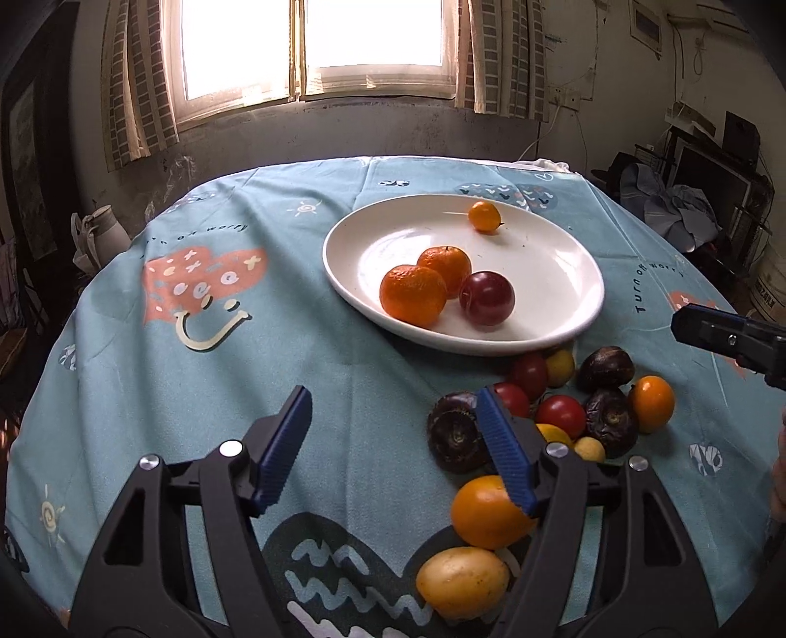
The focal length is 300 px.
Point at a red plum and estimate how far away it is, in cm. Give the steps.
Position in the image: (487, 298)
Edges: (487, 271), (487, 327)
Size in pixels = 327 - 271 = 56 px
Real size ~ 3.9 cm
Distance = focal length * real size / size in pixels = 300 * 3.9 / 56 = 20.9 cm
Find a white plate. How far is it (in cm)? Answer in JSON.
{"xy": [564, 255], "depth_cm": 27.9}
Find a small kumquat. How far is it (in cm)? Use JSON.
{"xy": [484, 217], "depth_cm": 32.1}
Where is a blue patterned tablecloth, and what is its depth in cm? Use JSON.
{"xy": [343, 392], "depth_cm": 18.2}
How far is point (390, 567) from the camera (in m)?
0.105
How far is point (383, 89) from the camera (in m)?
0.823
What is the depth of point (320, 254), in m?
0.281
